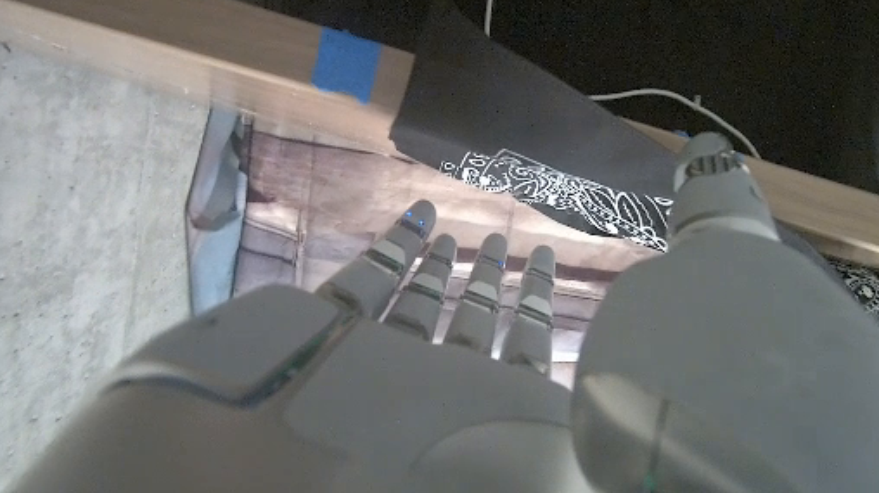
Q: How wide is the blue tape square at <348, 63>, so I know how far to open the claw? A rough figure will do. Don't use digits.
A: twenty-five millimetres
